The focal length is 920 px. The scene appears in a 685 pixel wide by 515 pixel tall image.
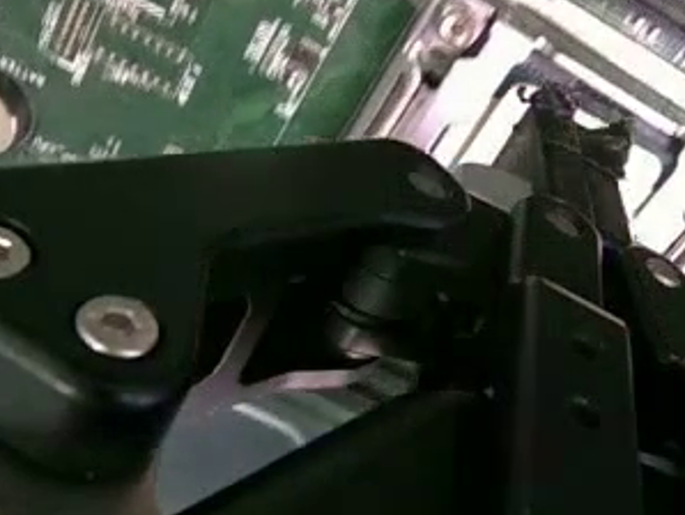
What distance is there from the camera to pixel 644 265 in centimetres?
12.0

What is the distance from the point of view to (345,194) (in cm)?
10.4

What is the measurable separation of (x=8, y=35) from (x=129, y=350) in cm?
15.0

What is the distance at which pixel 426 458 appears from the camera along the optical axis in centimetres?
7.9

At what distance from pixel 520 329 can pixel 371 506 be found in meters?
0.03

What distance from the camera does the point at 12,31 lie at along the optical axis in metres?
0.20

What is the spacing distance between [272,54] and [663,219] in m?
0.09

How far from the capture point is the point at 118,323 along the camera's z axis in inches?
2.99

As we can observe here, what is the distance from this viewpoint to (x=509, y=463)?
7.3 cm

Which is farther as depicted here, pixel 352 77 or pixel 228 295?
pixel 352 77

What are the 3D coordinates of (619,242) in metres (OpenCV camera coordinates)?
(0.038, -0.002, 0.123)

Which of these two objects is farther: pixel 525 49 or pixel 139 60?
pixel 139 60

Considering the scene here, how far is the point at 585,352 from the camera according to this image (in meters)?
0.09

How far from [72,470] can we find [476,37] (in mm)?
129

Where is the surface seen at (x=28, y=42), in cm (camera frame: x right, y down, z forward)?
(-6.6, -4.6, 20.3)

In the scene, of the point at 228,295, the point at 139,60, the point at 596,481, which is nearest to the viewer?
the point at 596,481

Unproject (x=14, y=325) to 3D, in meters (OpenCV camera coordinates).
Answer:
(-0.024, 0.005, 0.072)

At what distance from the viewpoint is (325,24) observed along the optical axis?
0.19 metres

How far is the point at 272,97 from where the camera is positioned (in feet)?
0.66

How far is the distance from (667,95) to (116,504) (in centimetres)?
14.7

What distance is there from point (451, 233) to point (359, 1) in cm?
9.0

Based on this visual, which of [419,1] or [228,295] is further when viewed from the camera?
[419,1]

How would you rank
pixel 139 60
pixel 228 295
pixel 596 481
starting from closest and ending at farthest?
pixel 596 481 → pixel 228 295 → pixel 139 60
